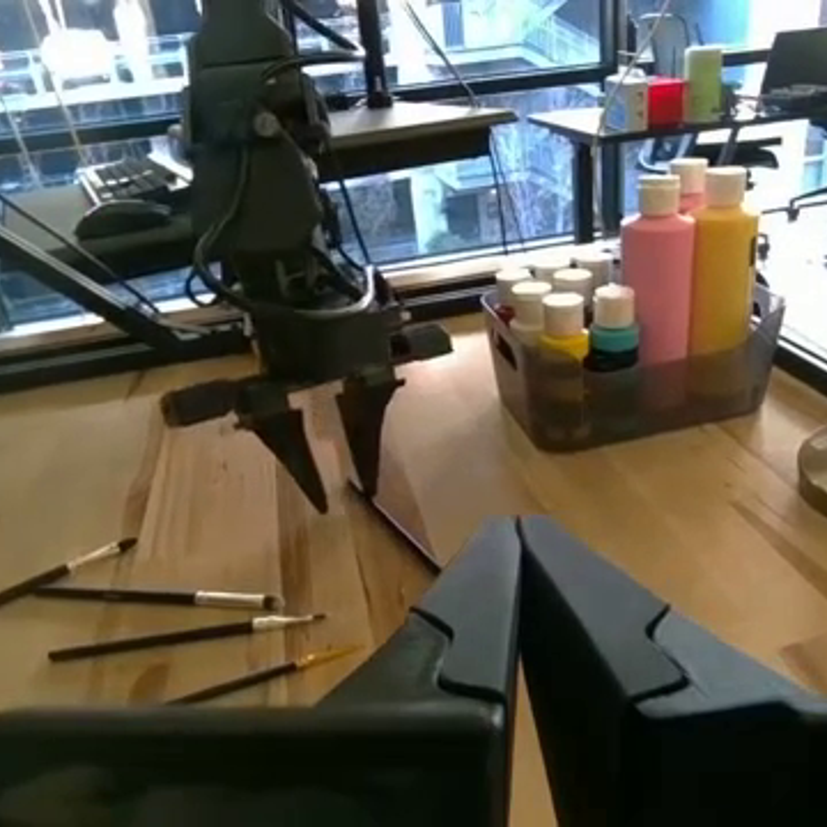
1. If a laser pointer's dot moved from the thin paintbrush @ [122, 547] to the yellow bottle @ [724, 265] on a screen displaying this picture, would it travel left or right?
Right
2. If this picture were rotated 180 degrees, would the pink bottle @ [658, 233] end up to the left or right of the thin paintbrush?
Left
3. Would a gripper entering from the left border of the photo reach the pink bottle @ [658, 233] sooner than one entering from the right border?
No
